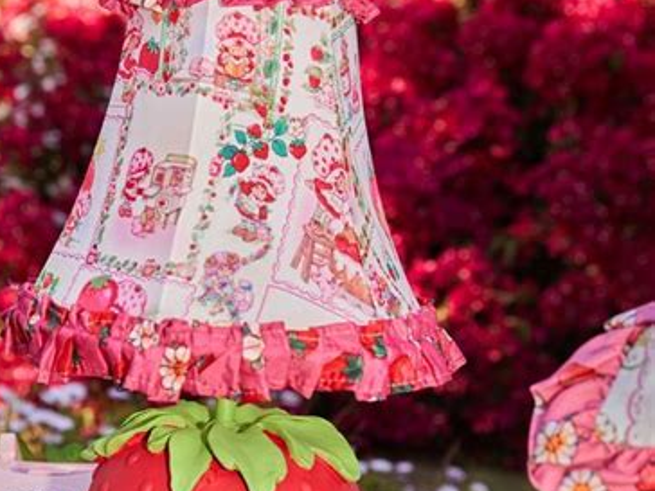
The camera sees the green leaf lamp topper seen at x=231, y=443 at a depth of 4.3 ft.
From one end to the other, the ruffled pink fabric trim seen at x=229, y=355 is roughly 0.8 ft.
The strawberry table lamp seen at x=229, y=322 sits 4.1 ft from the camera.
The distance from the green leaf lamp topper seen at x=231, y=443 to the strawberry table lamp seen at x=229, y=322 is 0.3 ft.
